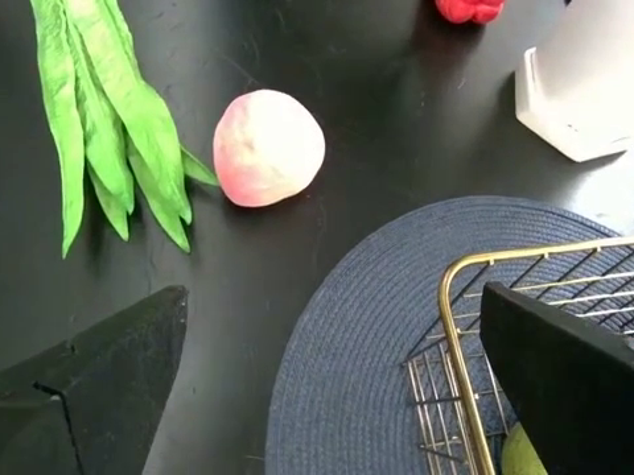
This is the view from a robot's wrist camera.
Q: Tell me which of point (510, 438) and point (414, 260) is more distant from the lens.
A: point (414, 260)
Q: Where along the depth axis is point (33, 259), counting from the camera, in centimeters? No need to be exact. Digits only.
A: 28
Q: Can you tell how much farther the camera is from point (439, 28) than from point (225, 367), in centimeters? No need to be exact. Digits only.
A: 16
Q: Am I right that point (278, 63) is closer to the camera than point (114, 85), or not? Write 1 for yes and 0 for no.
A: 0
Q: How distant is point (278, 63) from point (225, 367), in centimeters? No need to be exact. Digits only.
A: 26
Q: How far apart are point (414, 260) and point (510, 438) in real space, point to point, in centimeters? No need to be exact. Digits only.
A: 13
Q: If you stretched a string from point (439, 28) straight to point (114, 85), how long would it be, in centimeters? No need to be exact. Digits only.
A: 31
